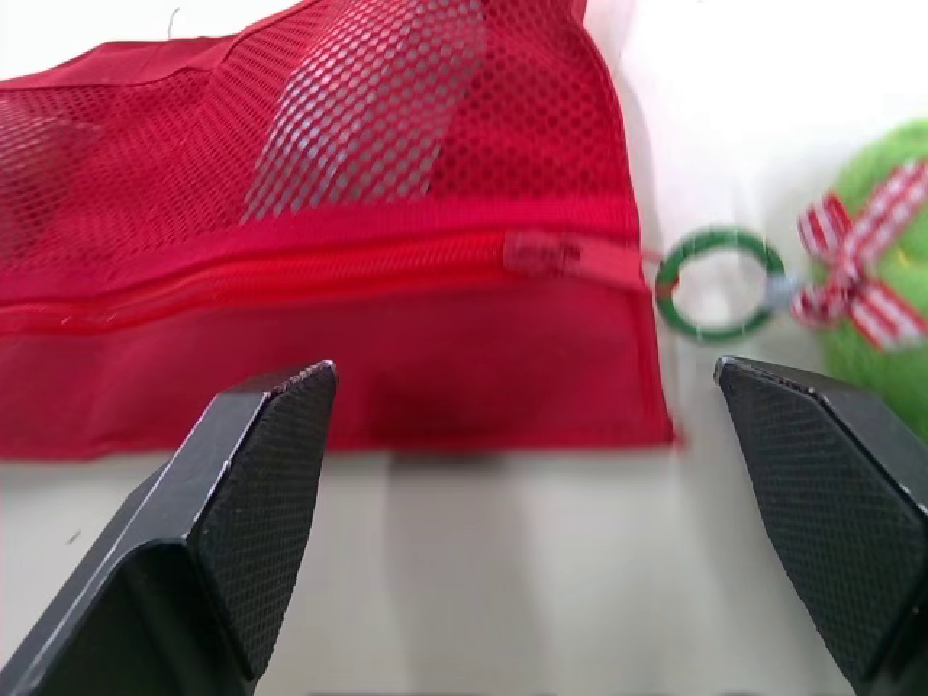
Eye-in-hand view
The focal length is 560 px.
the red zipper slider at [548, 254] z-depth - 3.9 inches
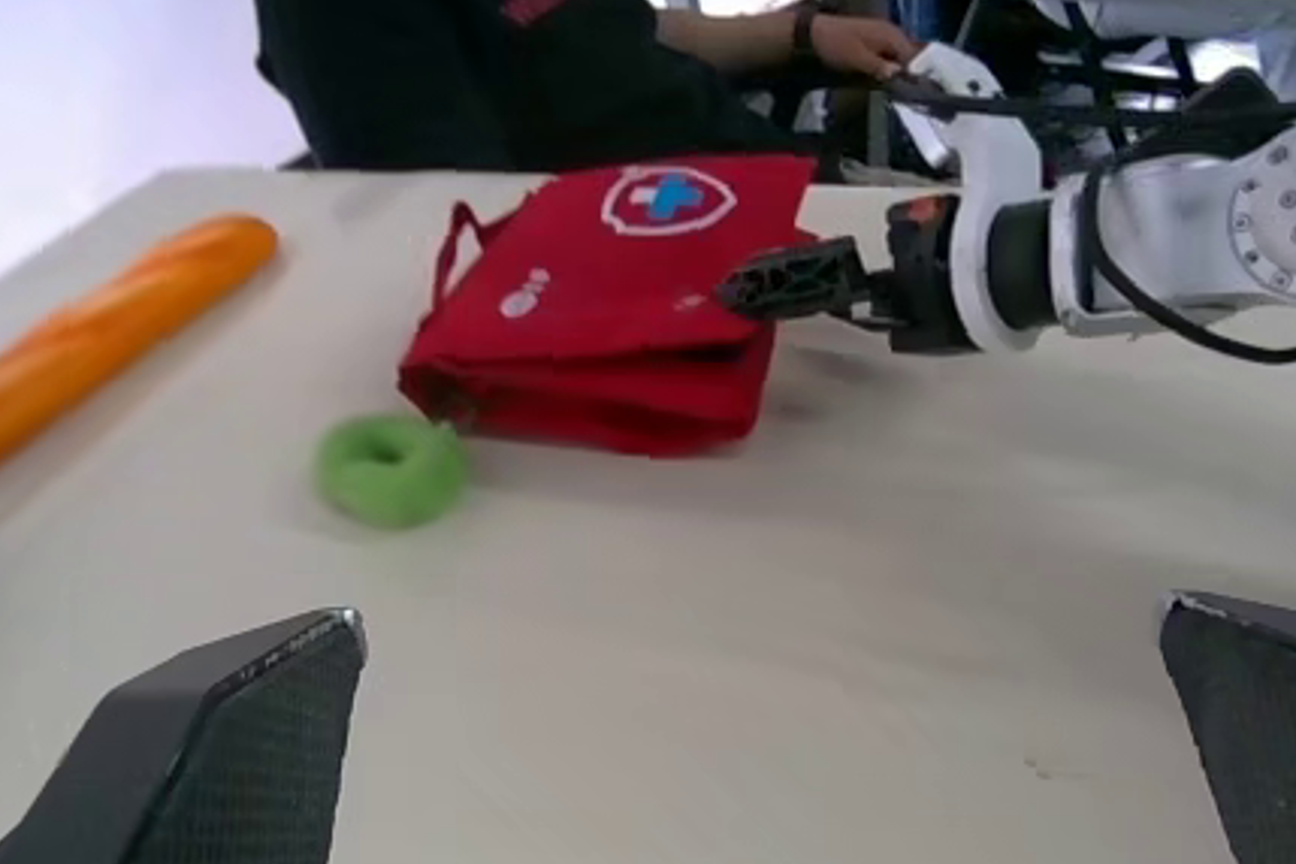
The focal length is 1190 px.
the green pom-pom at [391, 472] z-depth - 18.7 inches
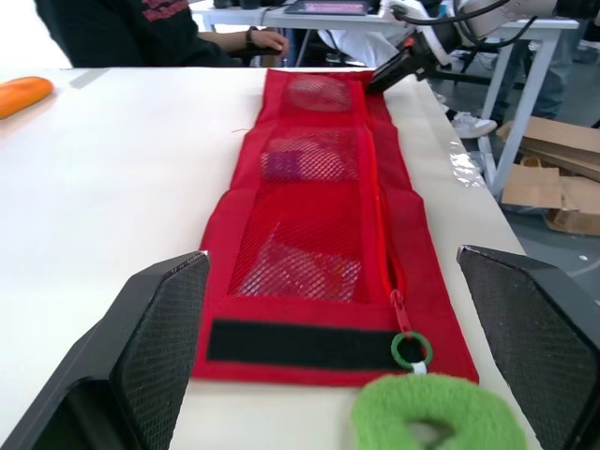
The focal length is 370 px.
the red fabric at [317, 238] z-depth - 11.0 inches
